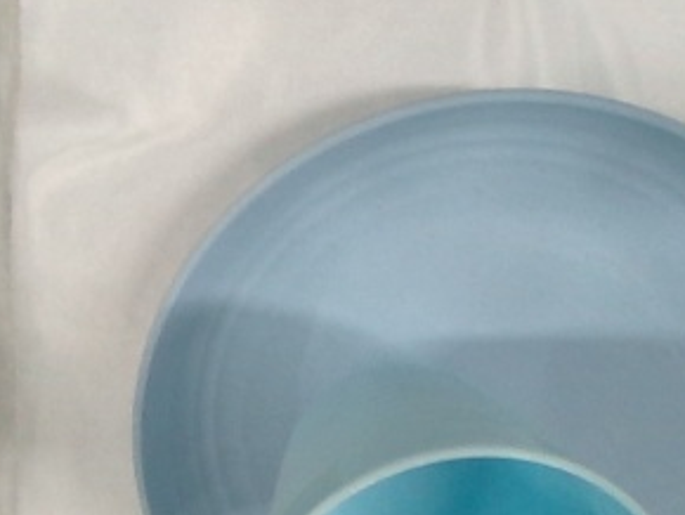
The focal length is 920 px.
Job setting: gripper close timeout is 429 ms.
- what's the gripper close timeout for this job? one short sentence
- The gripper close timeout is 429 ms.
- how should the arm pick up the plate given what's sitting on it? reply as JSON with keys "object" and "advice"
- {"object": "plate", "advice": "take the teal item off first, then grip the plate by its rim and keep it level"}
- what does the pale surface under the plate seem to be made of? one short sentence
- It looks like a pale fabric cloth with soft creases.
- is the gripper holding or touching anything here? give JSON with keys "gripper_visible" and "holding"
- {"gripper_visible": false, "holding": null}
- What's the distance from my viewpoint to the blue plate at (x=539, y=253), in cm?
- 25.4 centimetres
